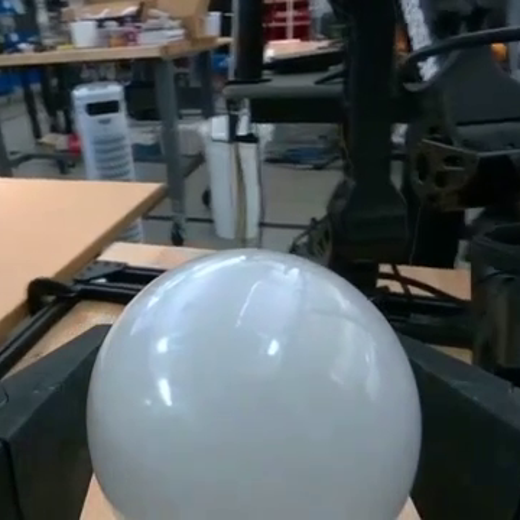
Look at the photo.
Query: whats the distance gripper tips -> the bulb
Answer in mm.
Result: ~40 millimetres
